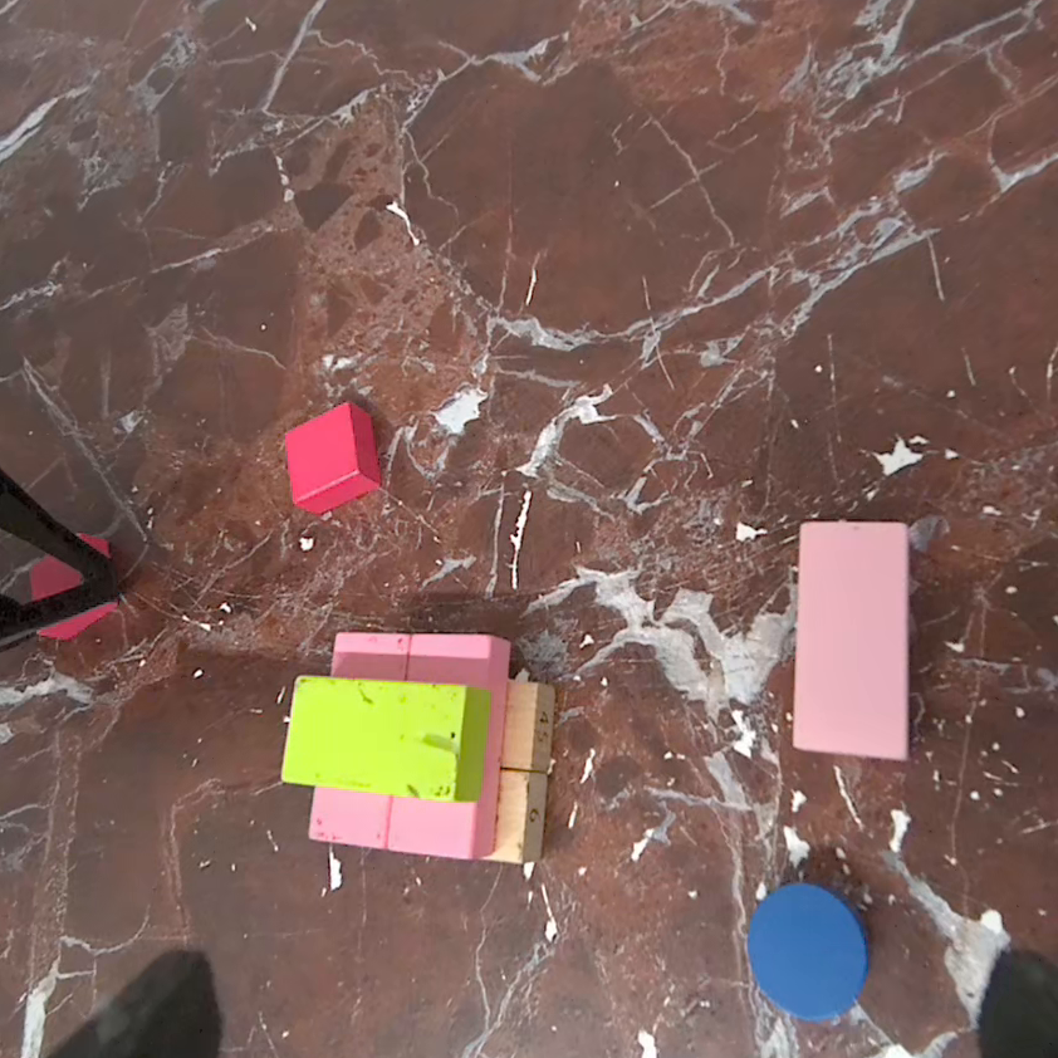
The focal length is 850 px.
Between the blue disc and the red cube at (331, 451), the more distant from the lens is the red cube.
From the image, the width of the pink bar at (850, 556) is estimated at 2.9 cm.
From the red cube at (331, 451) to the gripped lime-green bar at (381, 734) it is 11.6 cm.
